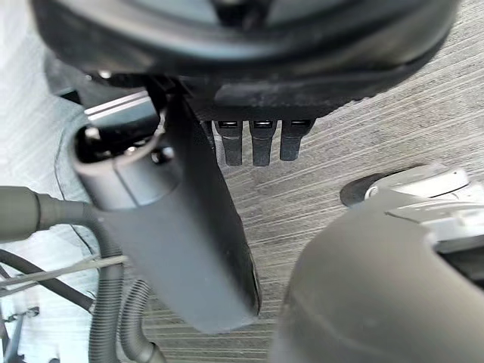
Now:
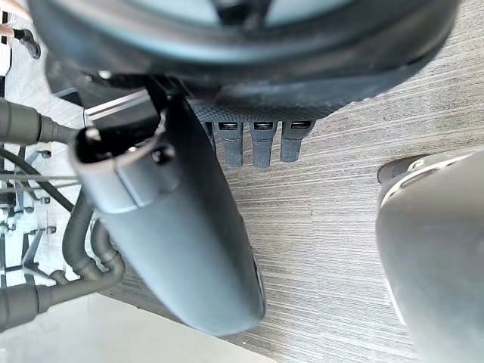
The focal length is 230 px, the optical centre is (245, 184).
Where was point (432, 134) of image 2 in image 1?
[474, 134]
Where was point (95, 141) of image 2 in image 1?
on the gripper
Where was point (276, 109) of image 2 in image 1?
on the gripper
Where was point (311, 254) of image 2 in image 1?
hidden
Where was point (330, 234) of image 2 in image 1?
hidden
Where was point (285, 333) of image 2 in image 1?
out of view
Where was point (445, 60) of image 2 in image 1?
[467, 59]
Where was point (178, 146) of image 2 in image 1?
on the gripper
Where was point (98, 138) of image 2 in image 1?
on the gripper
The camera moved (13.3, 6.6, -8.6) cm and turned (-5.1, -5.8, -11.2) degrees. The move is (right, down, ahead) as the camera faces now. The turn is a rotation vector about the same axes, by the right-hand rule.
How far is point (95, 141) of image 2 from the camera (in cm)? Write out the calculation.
Match in image 1: it moves with the camera, so can't triangulate
Depth by eye ≈ 5.2 cm
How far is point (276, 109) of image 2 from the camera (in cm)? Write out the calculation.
Match in image 1: it moves with the camera, so can't triangulate
Depth by eye ≈ 8.1 cm
